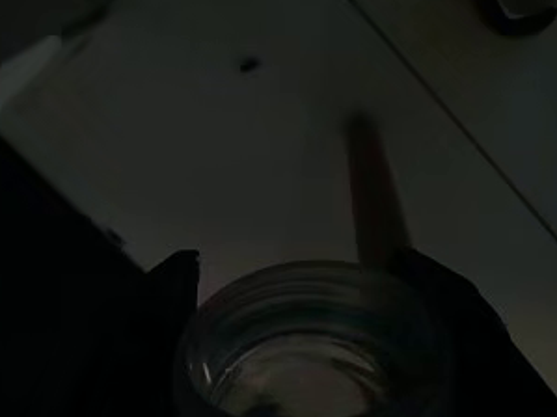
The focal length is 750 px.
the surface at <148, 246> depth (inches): 27.5
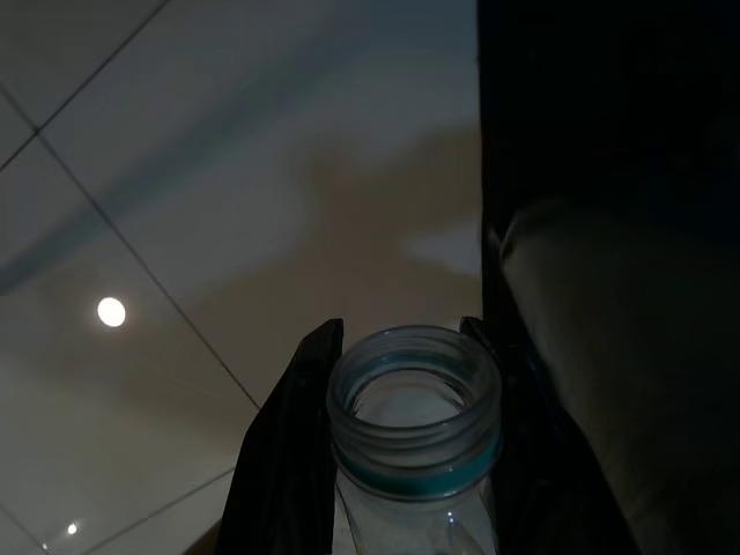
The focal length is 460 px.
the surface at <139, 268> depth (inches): 30.4
